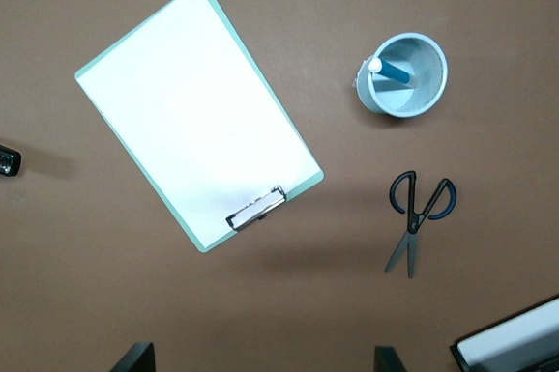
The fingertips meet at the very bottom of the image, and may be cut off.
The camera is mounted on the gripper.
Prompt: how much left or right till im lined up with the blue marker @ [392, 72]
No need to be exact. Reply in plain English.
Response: Compared with the fingertips, the blue marker @ [392, 72] sits off to the side by 13 cm to the right.

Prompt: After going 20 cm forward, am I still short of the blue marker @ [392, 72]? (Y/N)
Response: Y.

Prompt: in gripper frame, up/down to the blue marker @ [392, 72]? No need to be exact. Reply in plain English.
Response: In the gripper frame, the vertical correction needed to align with the blue marker @ [392, 72] is 20 cm up.

